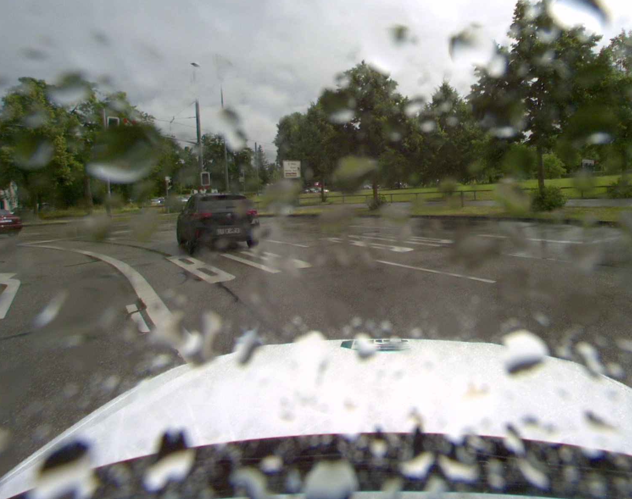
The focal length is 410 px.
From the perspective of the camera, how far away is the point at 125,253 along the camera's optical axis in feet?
40.0

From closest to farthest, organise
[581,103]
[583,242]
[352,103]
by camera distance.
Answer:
[583,242]
[581,103]
[352,103]

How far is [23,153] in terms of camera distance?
33.4 meters

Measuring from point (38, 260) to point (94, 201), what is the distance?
4817 cm

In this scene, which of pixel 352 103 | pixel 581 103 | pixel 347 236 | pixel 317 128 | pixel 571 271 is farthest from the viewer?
pixel 317 128

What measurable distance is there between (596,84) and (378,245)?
37.7 ft

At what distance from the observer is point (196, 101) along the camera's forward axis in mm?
29932

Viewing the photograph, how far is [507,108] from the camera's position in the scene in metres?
15.7

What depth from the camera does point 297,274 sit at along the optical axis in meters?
7.75

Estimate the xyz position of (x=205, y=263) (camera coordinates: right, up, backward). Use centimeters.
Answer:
(-250, -27, -1023)

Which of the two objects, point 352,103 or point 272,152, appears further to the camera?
point 272,152

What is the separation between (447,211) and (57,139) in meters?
30.5

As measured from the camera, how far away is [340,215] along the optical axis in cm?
2320

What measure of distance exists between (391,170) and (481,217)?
52.8 meters

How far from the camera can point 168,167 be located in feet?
184

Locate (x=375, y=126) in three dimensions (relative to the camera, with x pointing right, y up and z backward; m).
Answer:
(3.32, 6.67, -21.67)

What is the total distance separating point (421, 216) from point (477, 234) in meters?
7.57

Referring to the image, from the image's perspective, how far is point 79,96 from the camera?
4071 centimetres

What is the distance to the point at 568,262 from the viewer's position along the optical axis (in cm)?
711

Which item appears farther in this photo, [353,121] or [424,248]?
[353,121]

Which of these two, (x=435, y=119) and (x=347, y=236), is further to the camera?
(x=435, y=119)

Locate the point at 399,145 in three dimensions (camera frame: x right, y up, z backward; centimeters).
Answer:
(498, 598, -2315)

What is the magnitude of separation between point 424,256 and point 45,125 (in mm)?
36736
